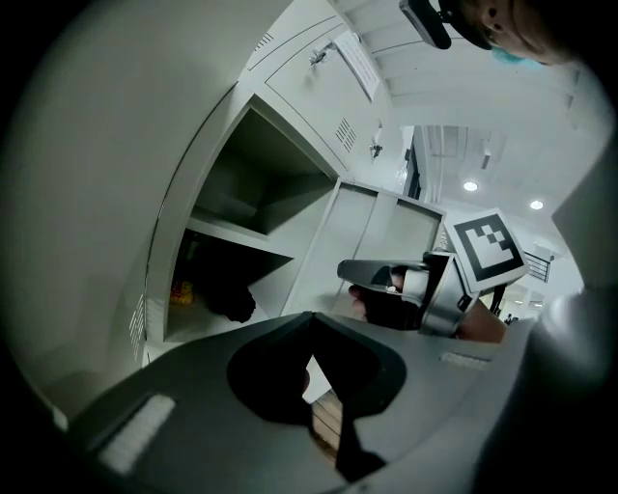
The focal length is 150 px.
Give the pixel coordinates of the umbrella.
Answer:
(228, 293)

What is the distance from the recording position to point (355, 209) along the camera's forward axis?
30.5cm

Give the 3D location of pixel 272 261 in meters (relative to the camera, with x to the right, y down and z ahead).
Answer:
(-0.111, 0.053, 0.423)

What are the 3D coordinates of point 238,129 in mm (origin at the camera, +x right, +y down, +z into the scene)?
(-170, -273, 274)

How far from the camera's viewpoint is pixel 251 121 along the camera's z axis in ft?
0.74

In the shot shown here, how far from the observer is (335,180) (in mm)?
331

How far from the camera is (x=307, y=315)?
0.10m

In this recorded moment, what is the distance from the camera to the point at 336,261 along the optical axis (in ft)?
1.00

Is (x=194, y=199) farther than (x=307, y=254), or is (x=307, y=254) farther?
(x=307, y=254)

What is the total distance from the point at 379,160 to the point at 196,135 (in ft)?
1.64

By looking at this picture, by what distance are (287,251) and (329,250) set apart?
0.11m

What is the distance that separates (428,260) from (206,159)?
26.4cm

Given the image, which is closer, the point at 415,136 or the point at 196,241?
the point at 196,241

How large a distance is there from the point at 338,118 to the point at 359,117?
0.324 ft

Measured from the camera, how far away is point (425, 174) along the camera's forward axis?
3.61 m

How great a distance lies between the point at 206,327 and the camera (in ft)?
0.78

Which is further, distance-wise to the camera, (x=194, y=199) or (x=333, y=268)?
(x=333, y=268)

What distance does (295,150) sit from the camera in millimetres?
297
